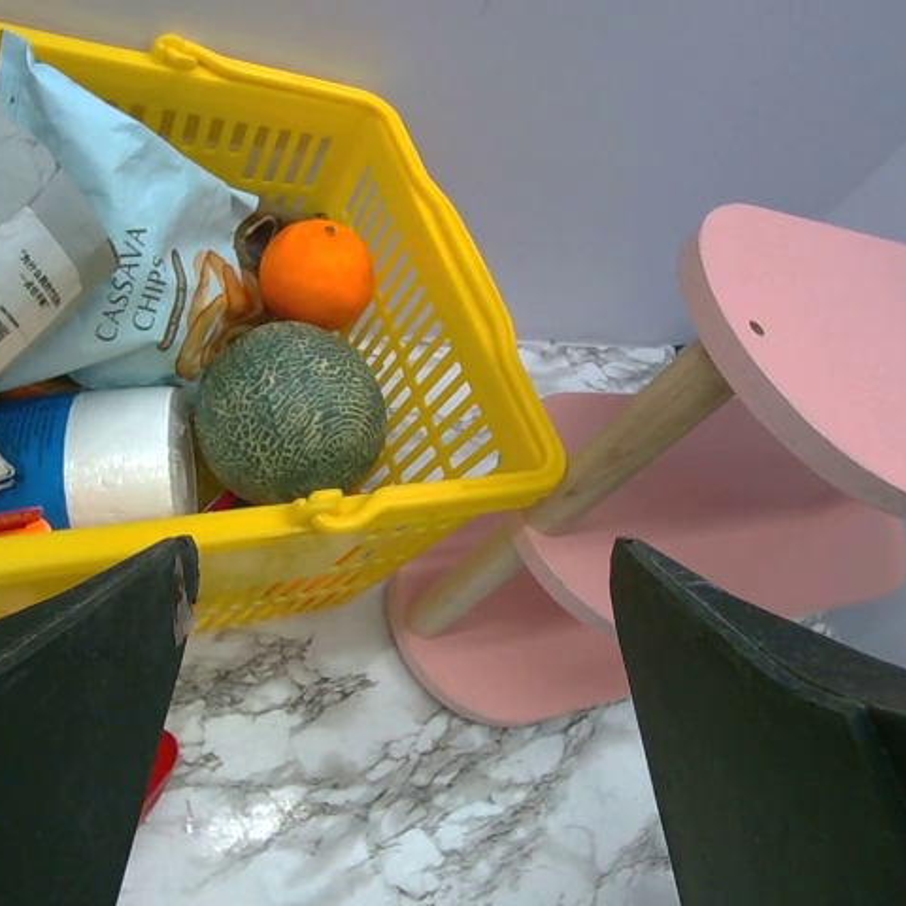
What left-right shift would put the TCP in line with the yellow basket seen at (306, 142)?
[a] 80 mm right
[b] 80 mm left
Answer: [b] 80 mm left
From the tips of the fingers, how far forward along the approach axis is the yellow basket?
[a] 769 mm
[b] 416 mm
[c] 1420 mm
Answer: [b] 416 mm
